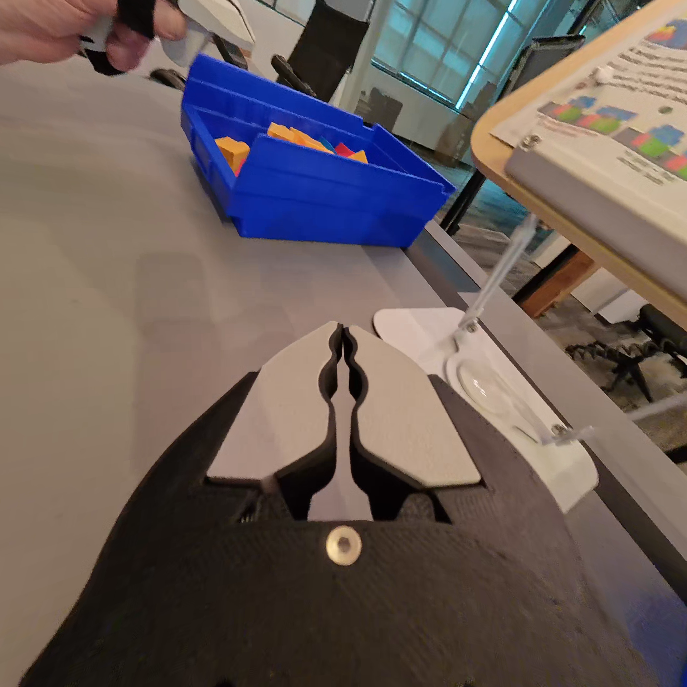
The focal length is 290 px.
Prompt: Find the depth of the surface at (5,666).
Response: 3.8 inches

Prompt: Depth estimate for the surface at (246,306), please.
Response: 9.6 inches

Prompt: the depth at the surface at (330,295)?
Response: 11.8 inches

Prompt: Camera-wise, the surface at (525,430) or the surface at (75,278), which is closer?
Response: the surface at (75,278)

Prompt: I'm wondering how far the surface at (5,666) is from the surface at (246,306).
Response: 8.1 inches

